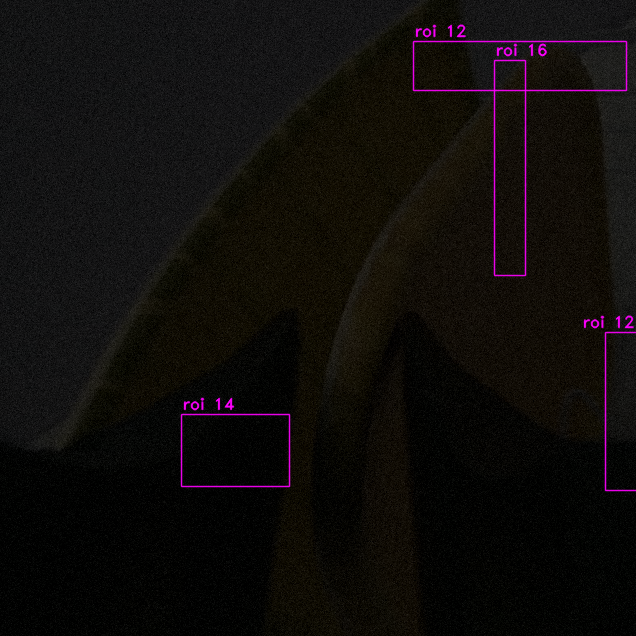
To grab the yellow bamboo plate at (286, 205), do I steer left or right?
Pretty sure it's left.
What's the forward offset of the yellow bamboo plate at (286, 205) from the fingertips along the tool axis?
Estimated 2.2 inches.
